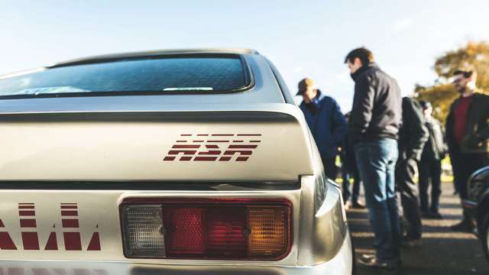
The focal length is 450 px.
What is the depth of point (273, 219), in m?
1.687
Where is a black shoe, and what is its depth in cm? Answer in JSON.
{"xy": [377, 263], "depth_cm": 350.6}
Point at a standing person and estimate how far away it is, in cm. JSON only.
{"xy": [377, 153], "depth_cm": 339.7}
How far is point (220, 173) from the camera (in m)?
1.710
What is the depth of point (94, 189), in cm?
170.9
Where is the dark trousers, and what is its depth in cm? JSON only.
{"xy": [409, 195], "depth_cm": 402.8}
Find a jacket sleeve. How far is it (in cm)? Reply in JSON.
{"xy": [361, 107], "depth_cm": 339.9}
